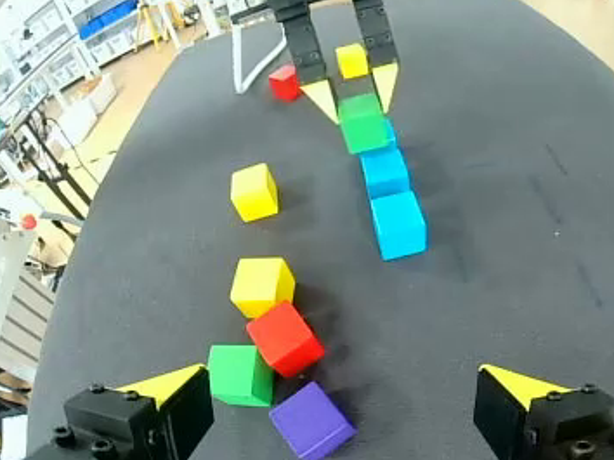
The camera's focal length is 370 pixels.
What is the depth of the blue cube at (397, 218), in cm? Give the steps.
Actual size ≈ 4.0 cm
Edges: (392, 194), (406, 253)
Apparent size = √((406 - 392)² + (253 - 194)²) = 61 px
Distance from the camera = focal length × actual size / apparent size = 370 × 4.0 / 61 = 24.3 cm
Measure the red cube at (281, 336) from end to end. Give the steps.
Actual size ≈ 3.8 cm
Edges: (266, 314), (304, 368)
Apparent size = √((304 - 266)² + (368 - 314)²) = 66 px
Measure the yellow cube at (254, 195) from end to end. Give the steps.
Actual size ≈ 4.1 cm
Edges: (246, 169), (261, 217)
Apparent size = √((261 - 246)² + (217 - 169)²) = 50 px
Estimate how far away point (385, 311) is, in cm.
22.6
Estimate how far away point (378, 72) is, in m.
0.234
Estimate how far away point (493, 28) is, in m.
0.450
